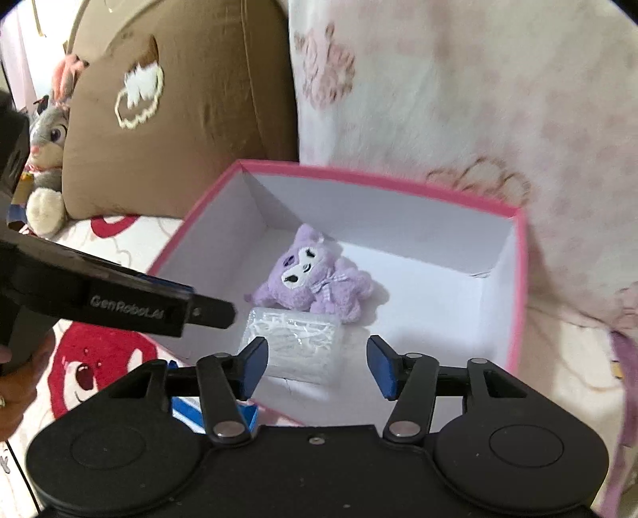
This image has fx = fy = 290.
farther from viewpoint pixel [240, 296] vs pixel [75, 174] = pixel [75, 174]
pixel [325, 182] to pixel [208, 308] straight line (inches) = 6.9
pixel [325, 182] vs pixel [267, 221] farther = pixel [267, 221]
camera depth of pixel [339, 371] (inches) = 9.7
